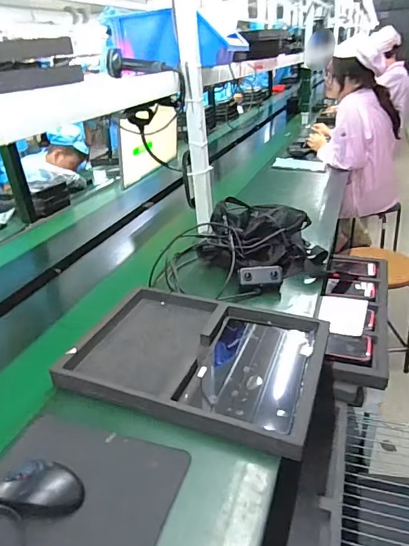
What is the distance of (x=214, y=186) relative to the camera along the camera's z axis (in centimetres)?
272.0

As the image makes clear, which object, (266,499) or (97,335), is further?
(97,335)

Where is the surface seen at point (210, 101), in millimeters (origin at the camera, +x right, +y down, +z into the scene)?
(43, -1138, 2690)

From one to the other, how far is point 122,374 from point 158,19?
87.9cm

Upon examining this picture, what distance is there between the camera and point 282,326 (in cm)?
78.1

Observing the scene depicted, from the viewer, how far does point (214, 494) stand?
524 mm

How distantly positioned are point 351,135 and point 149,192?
3.247 ft

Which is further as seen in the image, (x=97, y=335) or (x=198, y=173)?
(x=198, y=173)

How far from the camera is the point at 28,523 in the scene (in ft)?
1.579

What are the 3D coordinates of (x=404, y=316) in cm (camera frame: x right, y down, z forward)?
(77.8, 16.7, 157.2)

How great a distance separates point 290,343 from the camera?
0.724 m

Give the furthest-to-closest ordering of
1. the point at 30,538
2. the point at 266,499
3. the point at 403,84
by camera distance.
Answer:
the point at 403,84 → the point at 266,499 → the point at 30,538

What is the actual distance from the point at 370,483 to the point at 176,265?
2.064ft

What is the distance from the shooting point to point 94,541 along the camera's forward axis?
1.531 feet

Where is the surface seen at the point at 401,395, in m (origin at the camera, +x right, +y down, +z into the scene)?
(0.735, 0.459, 1.510)

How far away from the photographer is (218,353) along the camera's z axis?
731 mm

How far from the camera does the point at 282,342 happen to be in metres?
0.732

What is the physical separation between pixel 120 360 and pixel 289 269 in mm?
471

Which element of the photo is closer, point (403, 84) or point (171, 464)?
point (171, 464)

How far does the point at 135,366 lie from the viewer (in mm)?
716

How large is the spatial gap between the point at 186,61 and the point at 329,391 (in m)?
0.825

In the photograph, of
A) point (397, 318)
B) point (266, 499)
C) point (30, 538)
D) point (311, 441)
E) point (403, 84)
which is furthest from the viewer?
point (403, 84)

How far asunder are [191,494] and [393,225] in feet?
6.591
